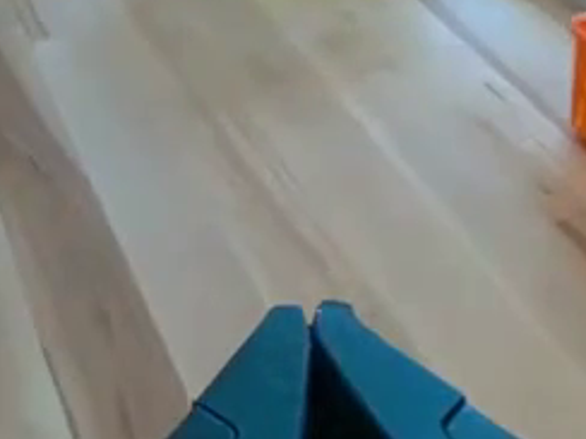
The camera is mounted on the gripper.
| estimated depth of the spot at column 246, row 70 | 0.416 m |
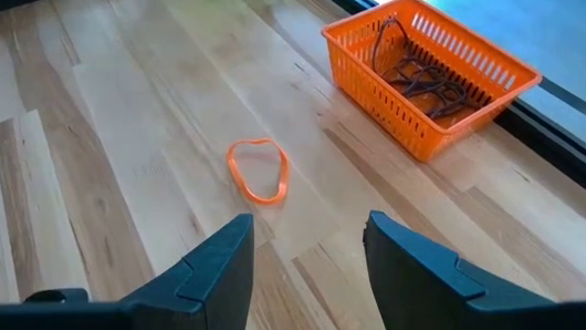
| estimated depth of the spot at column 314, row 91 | 0.362 m |
